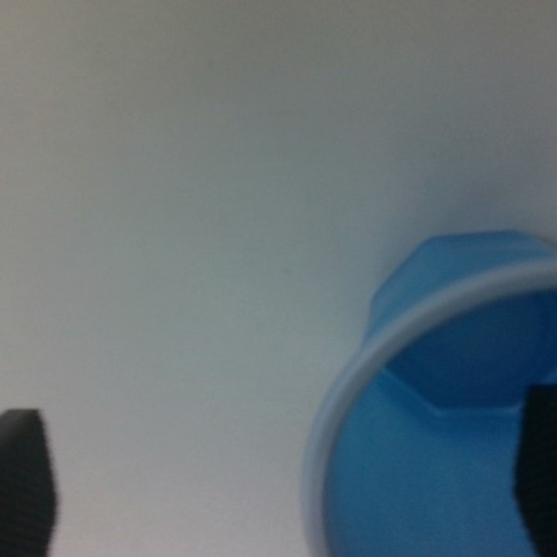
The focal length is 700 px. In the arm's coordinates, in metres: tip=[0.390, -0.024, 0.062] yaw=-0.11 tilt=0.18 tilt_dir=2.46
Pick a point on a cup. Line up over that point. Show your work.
Cup: at (486, 364)
Where the gripper would land: (308, 331)
Error right in the picture ~ 0.043 m
Error up in the picture ~ -0.007 m
Picture right, in the arm's axes = (cos(yaw), sin(yaw)) = (cos(-0.11), sin(-0.11)) = (0.994, -0.110)
Picture up, in the arm's axes = (-sin(yaw), cos(yaw)) = (0.110, 0.994)
Move = error right * picture right + error up * picture up = 0.043 * (0.994, -0.110) + (-0.007) * (0.110, 0.994) = (0.042, -0.012) m
New position = tip + move = (0.390, -0.024) + (0.042, -0.012) = (0.432, -0.036) m
Length of the move = sqrt(0.042**2 + (-0.012)**2) = 0.044 m
Already lined up (within 0.02 m)? 0.044 >= 0.02, so no
